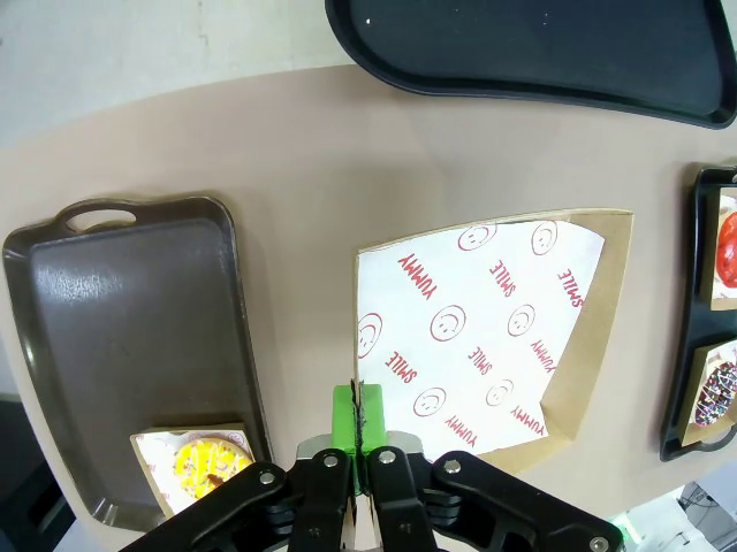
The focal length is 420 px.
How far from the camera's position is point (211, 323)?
374 mm

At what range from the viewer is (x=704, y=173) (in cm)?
34.0

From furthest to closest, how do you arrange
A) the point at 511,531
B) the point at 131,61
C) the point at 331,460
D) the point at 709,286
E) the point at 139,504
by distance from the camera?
the point at 139,504
the point at 709,286
the point at 131,61
the point at 331,460
the point at 511,531

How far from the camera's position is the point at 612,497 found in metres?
0.465

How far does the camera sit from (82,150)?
1.099 ft

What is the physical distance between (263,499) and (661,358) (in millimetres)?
508

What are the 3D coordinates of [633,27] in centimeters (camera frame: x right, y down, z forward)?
(29.3, -28.0, 32.9)

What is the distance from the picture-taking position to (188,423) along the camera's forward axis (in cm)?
39.7

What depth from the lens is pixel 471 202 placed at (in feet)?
1.203

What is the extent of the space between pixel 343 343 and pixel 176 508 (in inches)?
10.91

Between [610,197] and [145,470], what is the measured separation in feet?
1.866

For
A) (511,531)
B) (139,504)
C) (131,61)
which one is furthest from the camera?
(139,504)

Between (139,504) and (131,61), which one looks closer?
(131,61)

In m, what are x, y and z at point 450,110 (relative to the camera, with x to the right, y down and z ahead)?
(0.075, -0.153, 0.349)

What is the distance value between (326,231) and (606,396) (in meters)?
0.369

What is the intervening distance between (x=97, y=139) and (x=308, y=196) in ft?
0.738

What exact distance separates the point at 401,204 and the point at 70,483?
56.4cm

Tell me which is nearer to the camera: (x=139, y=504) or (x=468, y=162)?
(x=468, y=162)

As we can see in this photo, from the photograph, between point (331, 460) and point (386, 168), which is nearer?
point (331, 460)

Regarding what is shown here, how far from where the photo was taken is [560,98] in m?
0.345

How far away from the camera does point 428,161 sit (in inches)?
14.07

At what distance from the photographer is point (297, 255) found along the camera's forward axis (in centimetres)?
36.9

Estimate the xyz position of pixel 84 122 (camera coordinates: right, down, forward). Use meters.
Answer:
(-0.284, -0.160, 0.329)
